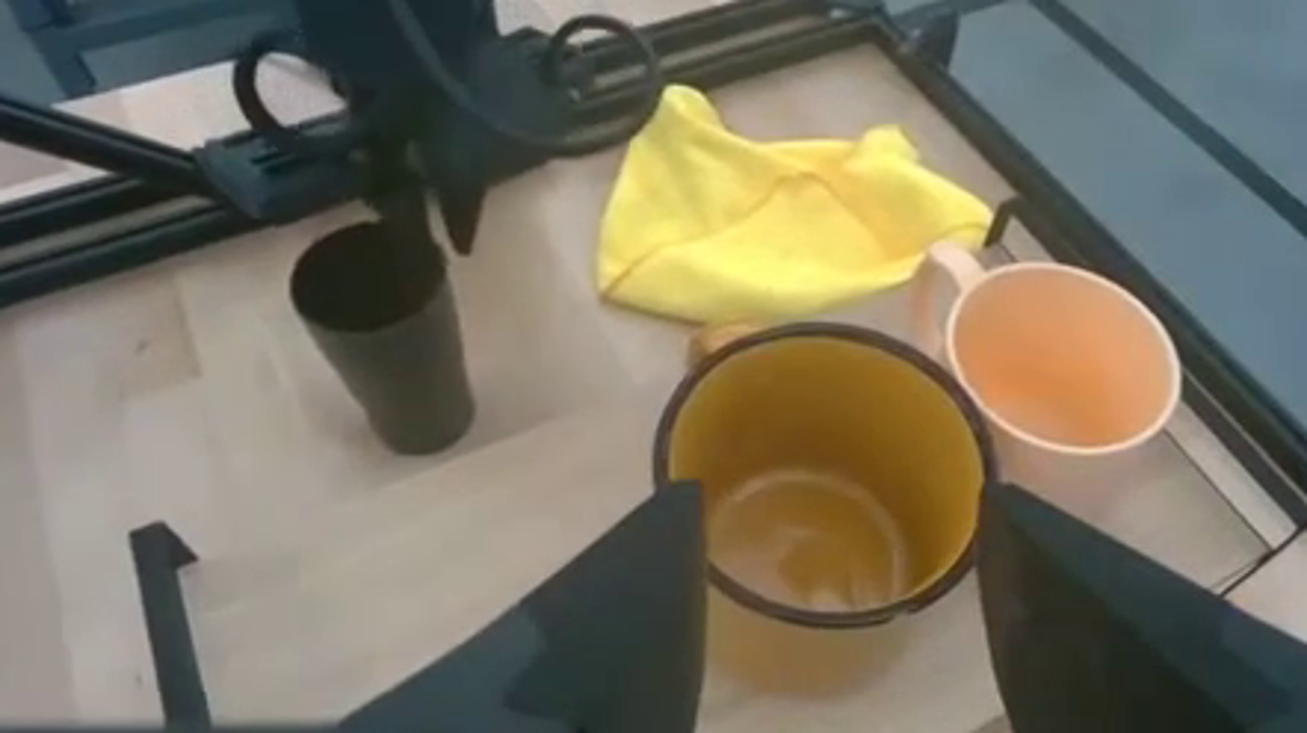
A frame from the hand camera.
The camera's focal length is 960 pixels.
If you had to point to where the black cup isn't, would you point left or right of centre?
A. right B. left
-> A.
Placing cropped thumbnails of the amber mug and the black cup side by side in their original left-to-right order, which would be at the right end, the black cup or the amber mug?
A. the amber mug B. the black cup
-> A.
